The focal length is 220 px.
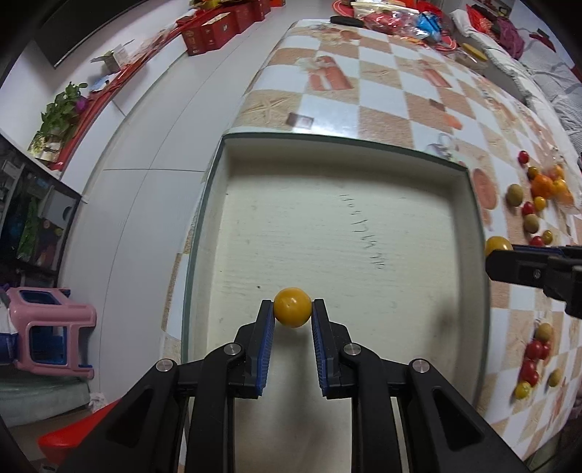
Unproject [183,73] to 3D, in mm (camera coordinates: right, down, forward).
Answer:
(-805, -1277, 1118)

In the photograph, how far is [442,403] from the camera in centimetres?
4.7

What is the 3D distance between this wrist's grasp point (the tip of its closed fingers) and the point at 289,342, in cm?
3.2

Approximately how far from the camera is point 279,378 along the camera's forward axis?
0.14 meters

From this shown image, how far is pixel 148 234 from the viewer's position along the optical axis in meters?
0.79

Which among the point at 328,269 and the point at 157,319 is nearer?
the point at 328,269

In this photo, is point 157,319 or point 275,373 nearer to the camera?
point 275,373

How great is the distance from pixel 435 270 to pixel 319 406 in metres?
0.14

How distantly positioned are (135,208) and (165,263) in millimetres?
340

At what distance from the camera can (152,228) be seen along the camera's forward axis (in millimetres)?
795

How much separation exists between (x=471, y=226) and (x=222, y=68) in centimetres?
165.2

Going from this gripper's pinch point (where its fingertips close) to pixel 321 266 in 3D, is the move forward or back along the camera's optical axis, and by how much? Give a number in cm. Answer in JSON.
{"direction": "forward", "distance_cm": 2.6}

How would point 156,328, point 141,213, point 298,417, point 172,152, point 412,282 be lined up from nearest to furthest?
point 298,417
point 412,282
point 156,328
point 141,213
point 172,152

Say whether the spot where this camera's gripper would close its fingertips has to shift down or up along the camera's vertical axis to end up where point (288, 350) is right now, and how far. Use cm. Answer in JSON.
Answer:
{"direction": "down", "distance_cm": 3.5}

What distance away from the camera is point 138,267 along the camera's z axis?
75.4 cm

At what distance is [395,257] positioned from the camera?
0.16 meters

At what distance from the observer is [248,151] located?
0.556 feet

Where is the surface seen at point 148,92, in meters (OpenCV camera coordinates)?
(-1.015, -1.095, 1.038)

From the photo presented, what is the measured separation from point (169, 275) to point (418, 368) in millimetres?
854

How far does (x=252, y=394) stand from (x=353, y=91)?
0.974ft

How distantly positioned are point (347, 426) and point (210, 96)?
1.43m

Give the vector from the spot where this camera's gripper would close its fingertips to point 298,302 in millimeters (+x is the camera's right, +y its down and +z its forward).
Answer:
(3, -7, -17)

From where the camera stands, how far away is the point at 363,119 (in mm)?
203

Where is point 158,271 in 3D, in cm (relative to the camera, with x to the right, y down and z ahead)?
(-52.1, 8.9, 75.0)

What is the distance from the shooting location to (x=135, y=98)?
3.039 ft

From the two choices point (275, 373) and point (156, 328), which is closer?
point (275, 373)

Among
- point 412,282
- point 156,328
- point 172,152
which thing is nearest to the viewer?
point 412,282
